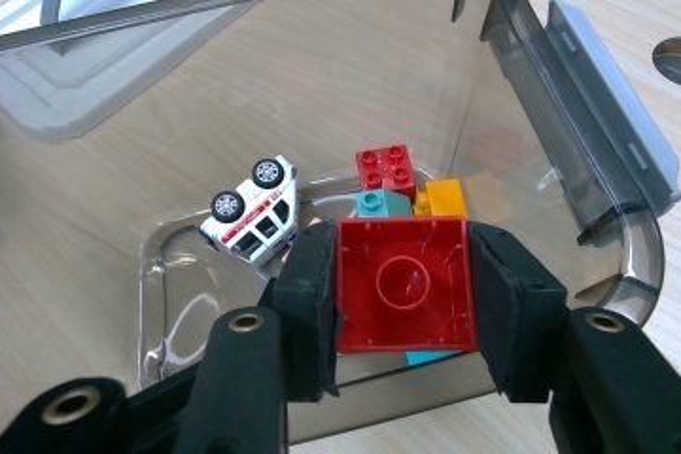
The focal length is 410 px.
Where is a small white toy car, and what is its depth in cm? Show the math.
Pixel: (250, 224)
Opposite edges: (220, 245), (295, 184)
Span in the image = sqrt((295 - 220)**2 + (245 - 184)**2) = 97 px
Actual span ~ 5.1 cm
Depth = focal length * actual span / span in the image = 410 * 5.1 / 97 = 21.6 cm
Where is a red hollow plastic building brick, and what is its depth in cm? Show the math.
Pixel: (403, 279)
Opposite edges: (404, 217), (407, 348)
Span in the image = sqrt((407 - 404)**2 + (348 - 217)**2) = 131 px
Actual span ~ 3.1 cm
Depth = focal length * actual span / span in the image = 410 * 3.1 / 131 = 9.7 cm
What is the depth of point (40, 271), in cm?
26.3
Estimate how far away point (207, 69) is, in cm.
19.4
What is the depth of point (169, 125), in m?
0.217
